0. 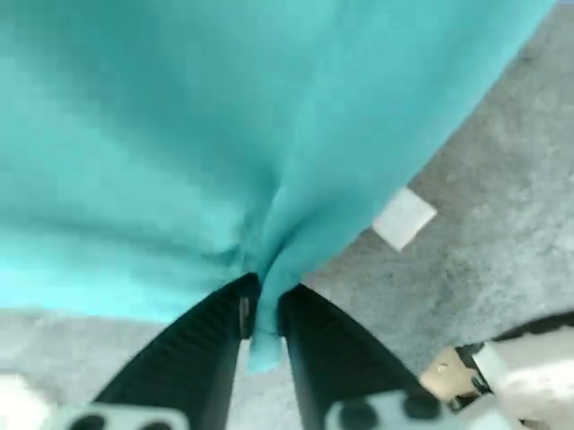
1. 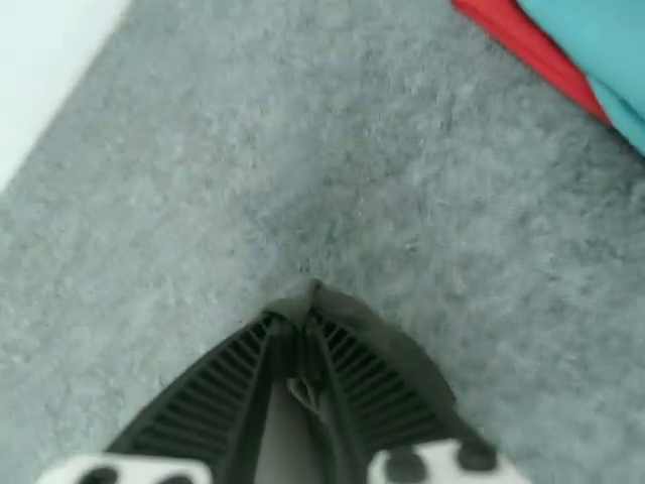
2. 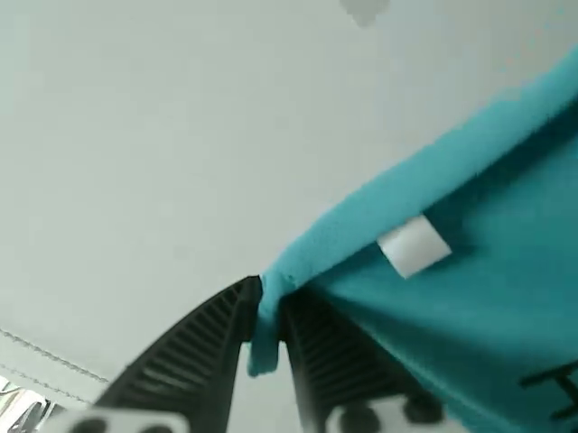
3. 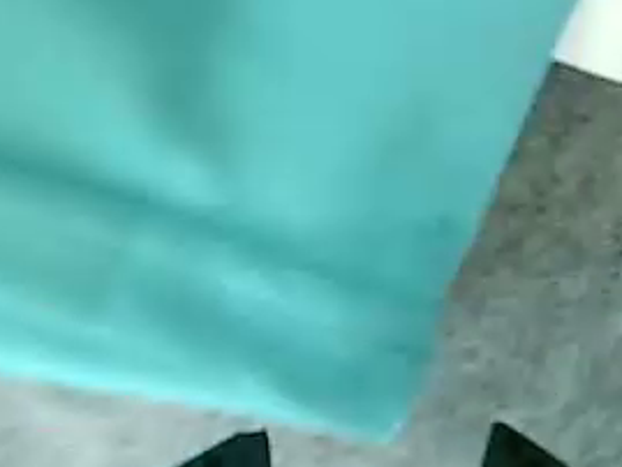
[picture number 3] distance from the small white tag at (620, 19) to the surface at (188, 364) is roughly 3 inches
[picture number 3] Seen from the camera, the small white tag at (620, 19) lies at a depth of 5 inches.
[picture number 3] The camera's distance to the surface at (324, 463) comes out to 6 inches.
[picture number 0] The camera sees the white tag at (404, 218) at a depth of 5 inches.
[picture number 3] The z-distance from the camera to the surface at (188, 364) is 6 inches.
